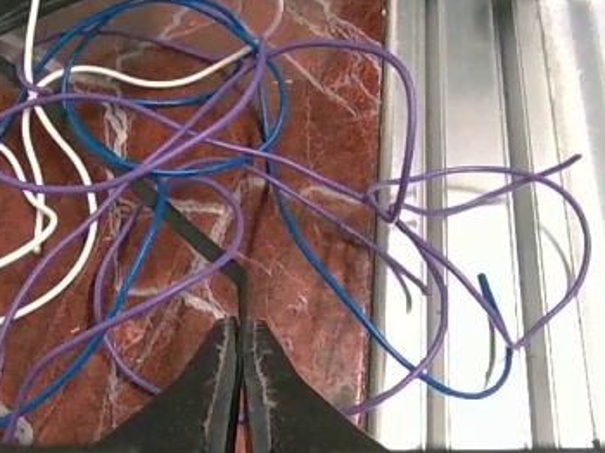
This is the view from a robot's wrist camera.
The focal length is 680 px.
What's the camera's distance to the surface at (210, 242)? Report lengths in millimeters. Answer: 201 millimeters
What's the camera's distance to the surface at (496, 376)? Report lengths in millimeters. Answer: 192 millimeters
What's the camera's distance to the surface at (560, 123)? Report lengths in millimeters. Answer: 245 millimeters
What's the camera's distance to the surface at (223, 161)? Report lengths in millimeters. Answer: 214 millimeters
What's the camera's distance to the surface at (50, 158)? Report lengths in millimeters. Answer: 207 millimeters
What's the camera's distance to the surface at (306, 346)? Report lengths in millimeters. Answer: 188 millimeters
